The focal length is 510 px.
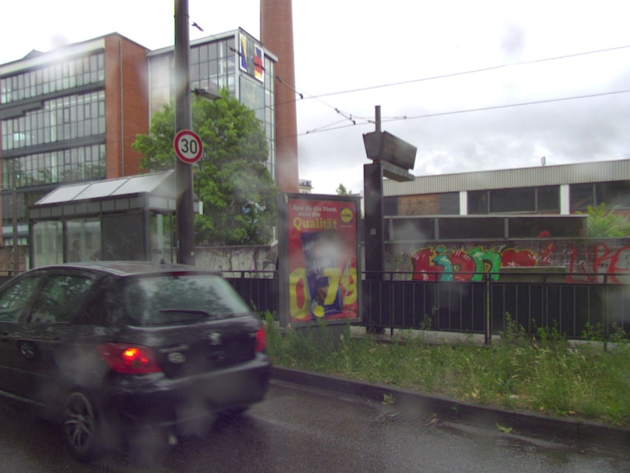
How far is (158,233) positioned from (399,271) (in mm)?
5461

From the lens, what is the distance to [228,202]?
107ft

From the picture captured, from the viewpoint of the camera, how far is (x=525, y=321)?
278 inches

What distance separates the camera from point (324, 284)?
24.2ft

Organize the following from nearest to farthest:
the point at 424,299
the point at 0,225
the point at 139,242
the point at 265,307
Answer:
1. the point at 265,307
2. the point at 424,299
3. the point at 139,242
4. the point at 0,225

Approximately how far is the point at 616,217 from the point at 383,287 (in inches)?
503

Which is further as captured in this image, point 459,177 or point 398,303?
point 459,177

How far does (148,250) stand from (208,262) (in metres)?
6.89

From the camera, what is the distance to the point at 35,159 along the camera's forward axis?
4449 centimetres

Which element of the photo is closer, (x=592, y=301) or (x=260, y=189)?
(x=592, y=301)

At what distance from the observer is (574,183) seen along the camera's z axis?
21.5 metres

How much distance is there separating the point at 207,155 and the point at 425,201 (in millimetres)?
16324

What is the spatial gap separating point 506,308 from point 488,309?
0.23m

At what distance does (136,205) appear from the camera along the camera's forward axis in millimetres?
10541

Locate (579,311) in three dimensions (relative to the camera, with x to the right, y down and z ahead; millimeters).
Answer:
(3416, 952, 6693)

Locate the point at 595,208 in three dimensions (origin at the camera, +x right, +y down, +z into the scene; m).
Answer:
(9.51, -0.89, 17.72)

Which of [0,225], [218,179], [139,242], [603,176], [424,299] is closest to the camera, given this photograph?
[424,299]

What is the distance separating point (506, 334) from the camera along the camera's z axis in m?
7.09

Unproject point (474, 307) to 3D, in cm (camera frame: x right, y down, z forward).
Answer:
(226, 98, 731)

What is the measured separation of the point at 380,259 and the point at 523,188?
1650 cm

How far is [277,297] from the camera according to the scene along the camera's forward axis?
4.33 metres

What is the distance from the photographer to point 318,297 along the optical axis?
24.1ft

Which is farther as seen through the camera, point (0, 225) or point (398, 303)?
point (0, 225)
